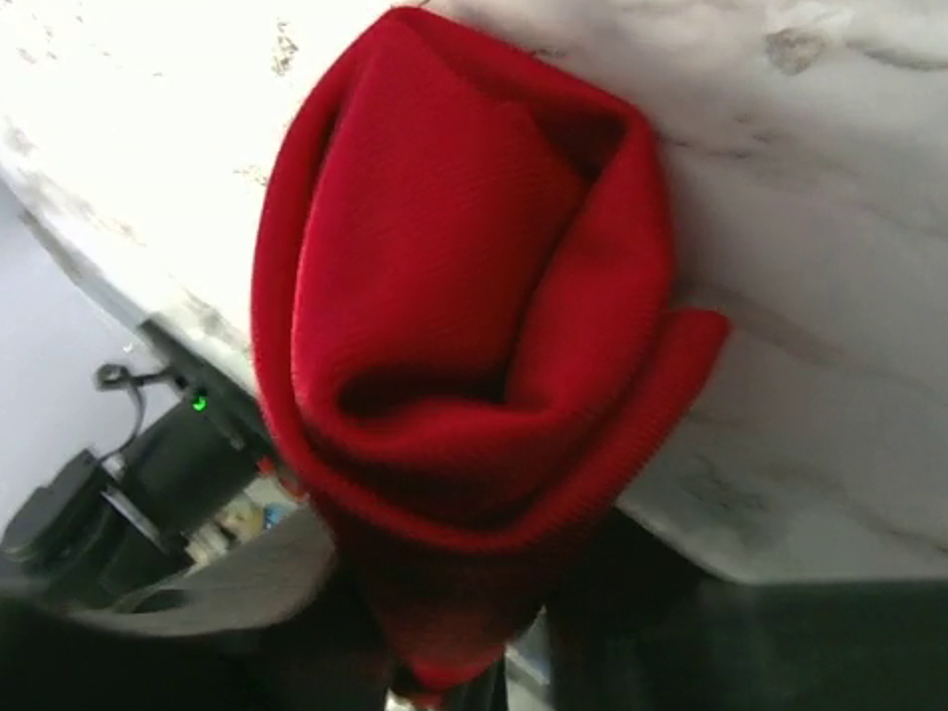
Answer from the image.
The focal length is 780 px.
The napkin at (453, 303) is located 76 millimetres from the end effector's fingertips.
